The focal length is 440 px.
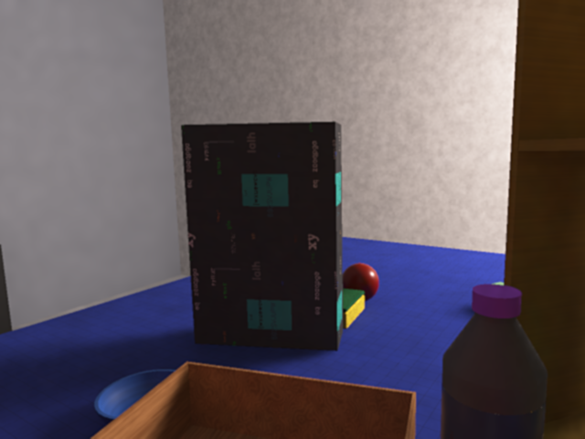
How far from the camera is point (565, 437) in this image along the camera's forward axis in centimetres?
36.3

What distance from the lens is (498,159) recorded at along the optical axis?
244.3 centimetres

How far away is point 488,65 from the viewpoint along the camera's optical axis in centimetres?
240.6

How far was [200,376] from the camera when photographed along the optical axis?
412 millimetres

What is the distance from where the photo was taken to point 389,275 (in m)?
0.900

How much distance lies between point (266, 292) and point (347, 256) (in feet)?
1.739

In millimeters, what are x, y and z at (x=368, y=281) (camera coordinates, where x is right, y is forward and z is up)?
(128, 718, -103)

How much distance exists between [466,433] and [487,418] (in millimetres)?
20

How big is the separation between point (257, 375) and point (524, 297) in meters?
0.241

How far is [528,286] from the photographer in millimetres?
356

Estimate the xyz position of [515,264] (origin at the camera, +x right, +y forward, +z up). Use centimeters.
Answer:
(18.6, 34.9, -3.8)

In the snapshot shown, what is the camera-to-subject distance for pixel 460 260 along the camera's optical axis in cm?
100.6

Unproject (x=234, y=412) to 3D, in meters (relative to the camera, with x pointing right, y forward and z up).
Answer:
(-0.052, 0.405, -0.176)

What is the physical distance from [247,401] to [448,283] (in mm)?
553

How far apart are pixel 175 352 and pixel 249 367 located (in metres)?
0.113

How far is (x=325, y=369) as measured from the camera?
1.716 ft

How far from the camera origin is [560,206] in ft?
1.160

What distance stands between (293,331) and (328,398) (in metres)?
0.209
